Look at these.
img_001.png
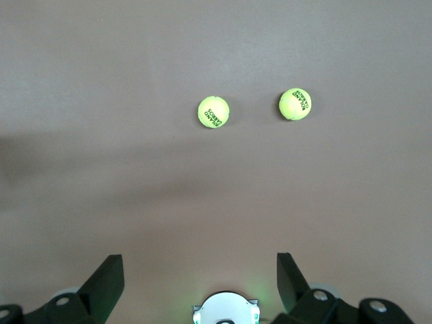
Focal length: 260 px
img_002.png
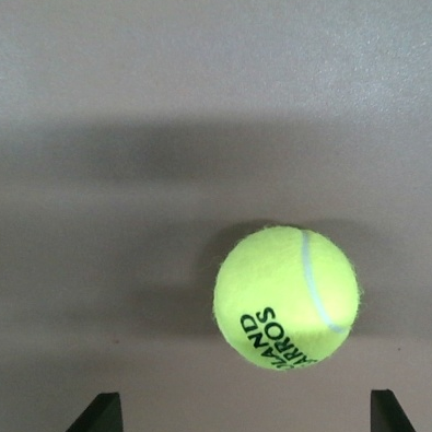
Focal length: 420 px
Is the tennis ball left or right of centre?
Right.
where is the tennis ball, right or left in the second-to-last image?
Right.
